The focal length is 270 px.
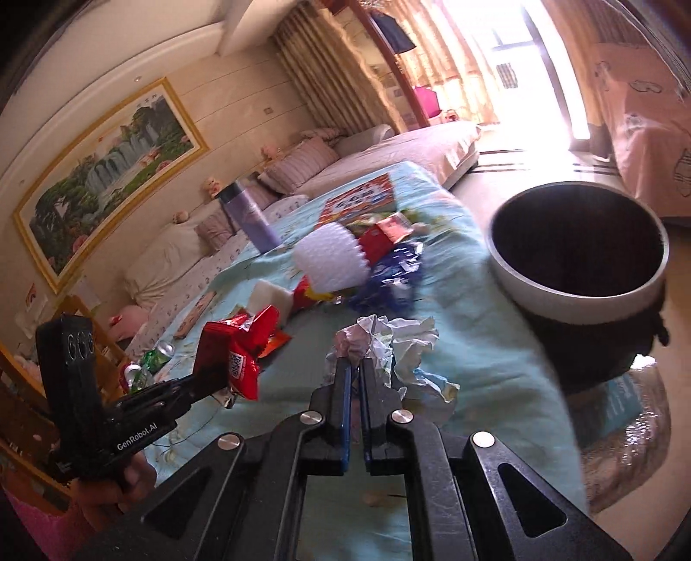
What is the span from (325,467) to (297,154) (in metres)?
2.53

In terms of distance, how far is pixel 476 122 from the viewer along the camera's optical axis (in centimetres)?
266.2

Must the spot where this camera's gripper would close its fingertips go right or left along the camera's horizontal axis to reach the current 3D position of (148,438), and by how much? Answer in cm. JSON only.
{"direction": "left", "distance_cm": 11.7}

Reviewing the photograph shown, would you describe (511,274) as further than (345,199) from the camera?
No

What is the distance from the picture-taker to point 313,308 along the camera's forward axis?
34.0 cm

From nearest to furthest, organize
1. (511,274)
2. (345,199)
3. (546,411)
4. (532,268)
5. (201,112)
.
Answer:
(546,411) → (511,274) → (532,268) → (345,199) → (201,112)

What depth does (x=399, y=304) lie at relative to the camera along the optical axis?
0.21m

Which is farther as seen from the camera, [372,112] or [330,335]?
[372,112]

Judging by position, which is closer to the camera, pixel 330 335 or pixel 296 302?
pixel 330 335

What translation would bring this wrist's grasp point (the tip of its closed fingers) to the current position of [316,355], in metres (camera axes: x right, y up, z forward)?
(-0.036, -0.024, 0.137)

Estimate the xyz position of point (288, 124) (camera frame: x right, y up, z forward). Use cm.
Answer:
(-69.6, 191.9, 246.1)

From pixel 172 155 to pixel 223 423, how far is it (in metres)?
2.62

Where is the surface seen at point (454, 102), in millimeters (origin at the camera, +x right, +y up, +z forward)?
(1377, 2594, 2647)

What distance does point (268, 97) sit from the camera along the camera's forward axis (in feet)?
7.31

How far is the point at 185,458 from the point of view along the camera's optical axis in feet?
0.76

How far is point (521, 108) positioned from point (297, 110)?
265.9cm

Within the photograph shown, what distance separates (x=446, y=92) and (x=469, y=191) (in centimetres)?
241.3

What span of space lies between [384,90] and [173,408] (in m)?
2.72

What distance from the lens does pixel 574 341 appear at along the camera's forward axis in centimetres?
14.7

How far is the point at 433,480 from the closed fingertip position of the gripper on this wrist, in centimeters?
8.1

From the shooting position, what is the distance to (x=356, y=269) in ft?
0.80

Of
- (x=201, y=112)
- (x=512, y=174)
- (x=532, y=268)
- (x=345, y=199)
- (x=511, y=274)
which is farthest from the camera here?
(x=201, y=112)

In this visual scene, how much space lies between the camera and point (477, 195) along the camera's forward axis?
54.60 inches

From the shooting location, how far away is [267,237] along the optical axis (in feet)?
1.95

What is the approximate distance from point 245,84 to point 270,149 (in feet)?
2.94

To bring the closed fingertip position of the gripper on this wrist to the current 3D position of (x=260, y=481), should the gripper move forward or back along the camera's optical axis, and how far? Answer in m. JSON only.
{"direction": "back", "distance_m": 0.078}

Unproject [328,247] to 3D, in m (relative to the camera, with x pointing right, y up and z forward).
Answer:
(-0.021, 0.047, 0.248)
